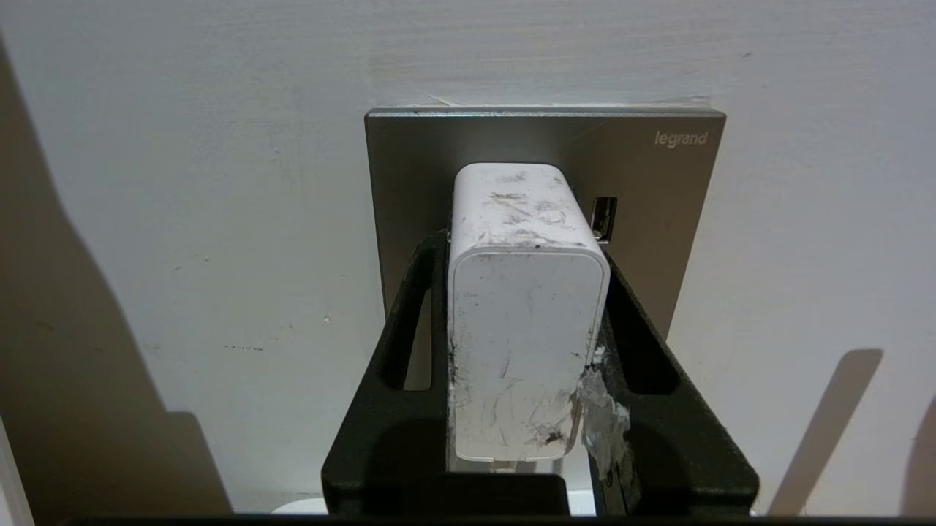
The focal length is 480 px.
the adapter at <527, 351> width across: 3.0 centimeters
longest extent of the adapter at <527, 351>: 7.2 centimeters
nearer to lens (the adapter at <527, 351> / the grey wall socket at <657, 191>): The adapter
